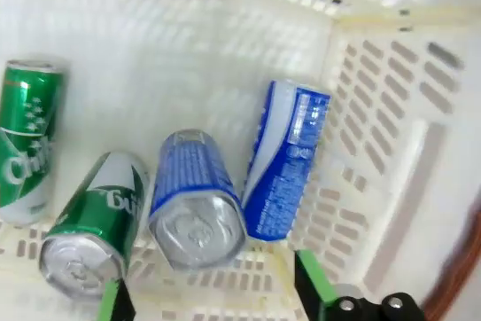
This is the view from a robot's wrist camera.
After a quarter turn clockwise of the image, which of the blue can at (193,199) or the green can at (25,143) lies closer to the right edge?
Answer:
the green can
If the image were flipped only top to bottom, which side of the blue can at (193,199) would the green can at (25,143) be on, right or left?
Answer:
left
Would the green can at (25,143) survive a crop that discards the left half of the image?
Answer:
no
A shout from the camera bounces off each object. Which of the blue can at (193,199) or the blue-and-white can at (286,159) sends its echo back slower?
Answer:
the blue-and-white can
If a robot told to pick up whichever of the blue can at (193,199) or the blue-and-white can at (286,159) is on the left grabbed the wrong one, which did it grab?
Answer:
the blue-and-white can
